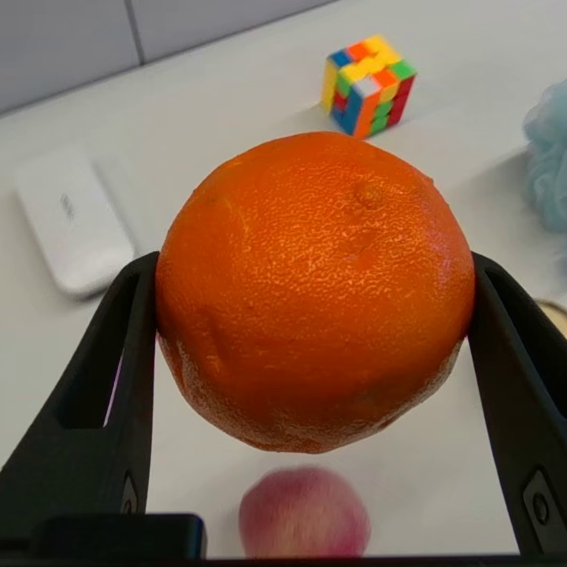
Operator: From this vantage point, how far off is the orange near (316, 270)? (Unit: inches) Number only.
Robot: 3.5
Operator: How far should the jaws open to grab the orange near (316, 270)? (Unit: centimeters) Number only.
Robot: 6.9
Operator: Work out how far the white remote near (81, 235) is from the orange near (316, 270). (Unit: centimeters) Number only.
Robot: 33.2
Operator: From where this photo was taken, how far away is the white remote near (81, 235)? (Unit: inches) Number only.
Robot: 15.0
